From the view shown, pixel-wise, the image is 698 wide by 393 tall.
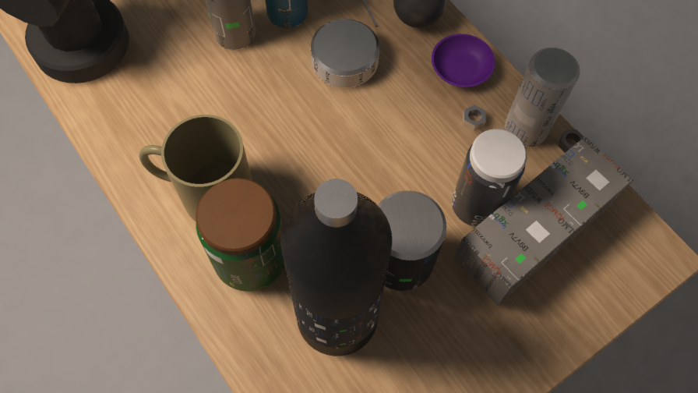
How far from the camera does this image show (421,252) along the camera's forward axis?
0.690 m

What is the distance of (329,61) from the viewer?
869mm

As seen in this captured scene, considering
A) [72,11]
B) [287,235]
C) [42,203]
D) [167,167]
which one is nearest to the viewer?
[287,235]

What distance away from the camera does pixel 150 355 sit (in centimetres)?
147.3

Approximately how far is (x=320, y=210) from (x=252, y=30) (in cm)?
47.9

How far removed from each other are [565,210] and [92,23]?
0.588 meters

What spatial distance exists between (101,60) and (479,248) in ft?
1.654

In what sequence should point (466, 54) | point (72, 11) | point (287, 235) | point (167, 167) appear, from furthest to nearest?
point (466, 54) → point (72, 11) → point (167, 167) → point (287, 235)

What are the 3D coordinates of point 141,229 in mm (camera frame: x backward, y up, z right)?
(-814, -38, -236)

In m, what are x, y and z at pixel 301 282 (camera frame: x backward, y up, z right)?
(-0.554, -0.066, -0.037)

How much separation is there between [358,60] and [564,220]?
309mm

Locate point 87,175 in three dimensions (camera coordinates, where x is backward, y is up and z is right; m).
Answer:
(-1.638, 0.047, -0.597)

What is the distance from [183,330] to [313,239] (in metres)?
1.054

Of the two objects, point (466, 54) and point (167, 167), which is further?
point (466, 54)

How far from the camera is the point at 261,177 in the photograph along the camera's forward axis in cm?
84.3

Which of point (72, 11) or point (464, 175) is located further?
point (72, 11)

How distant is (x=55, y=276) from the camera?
5.049 feet

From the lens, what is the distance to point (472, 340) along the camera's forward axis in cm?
76.7

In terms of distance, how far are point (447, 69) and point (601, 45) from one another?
1.056 meters

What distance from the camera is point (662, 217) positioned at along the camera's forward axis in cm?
161.2

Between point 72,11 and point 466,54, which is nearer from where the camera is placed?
point 72,11

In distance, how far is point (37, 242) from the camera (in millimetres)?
1571

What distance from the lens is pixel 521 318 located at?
777mm
